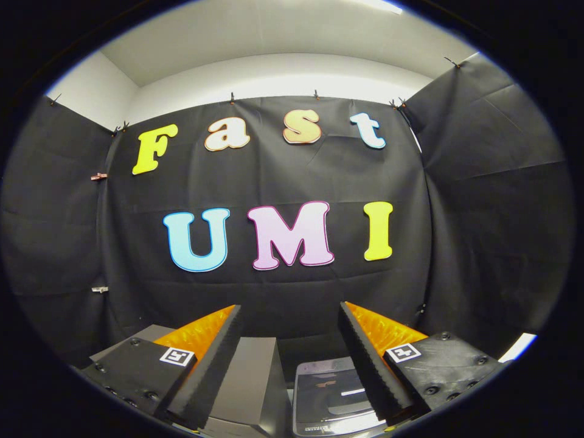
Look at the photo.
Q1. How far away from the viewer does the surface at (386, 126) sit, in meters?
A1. 0.996 meters

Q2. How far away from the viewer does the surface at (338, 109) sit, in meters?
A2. 1.005 meters

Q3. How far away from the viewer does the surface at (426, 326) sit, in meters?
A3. 0.772 meters

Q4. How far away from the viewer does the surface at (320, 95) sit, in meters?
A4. 1.062 meters

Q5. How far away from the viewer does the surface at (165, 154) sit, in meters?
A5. 0.947 meters

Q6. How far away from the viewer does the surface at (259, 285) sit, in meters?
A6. 0.813 meters

